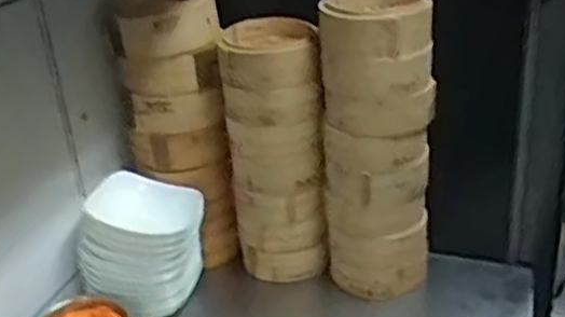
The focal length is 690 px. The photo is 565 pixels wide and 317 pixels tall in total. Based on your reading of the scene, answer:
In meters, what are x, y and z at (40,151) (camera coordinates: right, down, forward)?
(-0.372, -0.011, 1.063)

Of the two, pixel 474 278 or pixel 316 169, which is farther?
pixel 474 278

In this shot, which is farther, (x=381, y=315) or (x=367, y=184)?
(x=381, y=315)

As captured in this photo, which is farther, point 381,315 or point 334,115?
point 381,315

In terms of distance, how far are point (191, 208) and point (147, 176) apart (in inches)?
3.71

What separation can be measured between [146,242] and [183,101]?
0.218 metres

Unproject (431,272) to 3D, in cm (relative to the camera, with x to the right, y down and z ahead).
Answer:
(25.0, 19.1, 116.8)

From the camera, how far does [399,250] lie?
1.125 meters

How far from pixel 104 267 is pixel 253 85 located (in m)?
0.354

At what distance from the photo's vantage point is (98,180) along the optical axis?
1.087m

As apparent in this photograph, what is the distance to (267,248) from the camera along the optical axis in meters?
1.142

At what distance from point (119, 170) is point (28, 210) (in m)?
0.157

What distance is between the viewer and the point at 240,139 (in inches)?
41.87

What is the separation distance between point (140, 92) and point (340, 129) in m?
0.317

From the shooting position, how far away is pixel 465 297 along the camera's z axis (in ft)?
3.711

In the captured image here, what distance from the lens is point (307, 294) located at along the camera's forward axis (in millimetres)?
1147

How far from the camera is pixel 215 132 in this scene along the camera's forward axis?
1.065 m

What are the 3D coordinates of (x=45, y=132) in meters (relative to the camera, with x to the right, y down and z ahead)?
(-0.359, -0.040, 1.048)

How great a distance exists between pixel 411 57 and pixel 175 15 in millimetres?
344

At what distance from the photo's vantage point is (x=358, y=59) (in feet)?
3.065

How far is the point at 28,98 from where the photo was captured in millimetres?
1030
